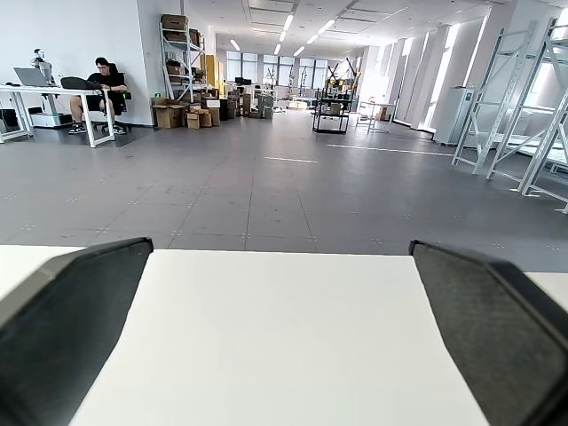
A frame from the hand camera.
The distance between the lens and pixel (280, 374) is 26.9 cm.
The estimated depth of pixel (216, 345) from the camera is 28.9 cm.
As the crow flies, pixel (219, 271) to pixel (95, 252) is 32.7 cm.
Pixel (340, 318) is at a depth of 33.9 cm.
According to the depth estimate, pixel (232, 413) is 23.5 cm from the camera.
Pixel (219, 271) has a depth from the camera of 39.0 cm.
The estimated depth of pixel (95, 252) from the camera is 7.1 cm.
